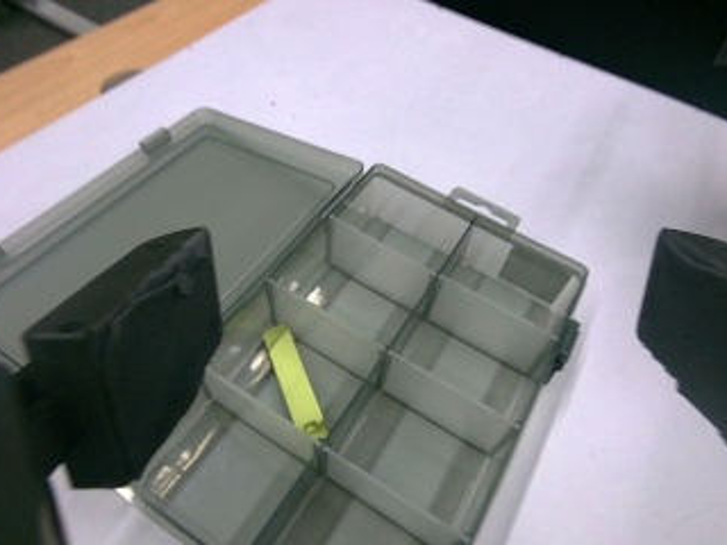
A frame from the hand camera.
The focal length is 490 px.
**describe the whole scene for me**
An open, see-through grey plastic organizer box sits on a white surface, with its lid folded out to the left. One compartment holds a small yellow-green strip. Dark gripper fingers show at the left and right edges, and there's a strip of wood at the top left.

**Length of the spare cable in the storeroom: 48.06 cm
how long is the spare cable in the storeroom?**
48.06 cm

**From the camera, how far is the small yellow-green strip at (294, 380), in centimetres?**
23.5 cm

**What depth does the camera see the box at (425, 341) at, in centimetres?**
26.0 cm

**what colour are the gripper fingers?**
They're black.

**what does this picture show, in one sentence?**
A wrist-camera view of an open, divided plastic case on a white surface, between two dark gripper fingers.

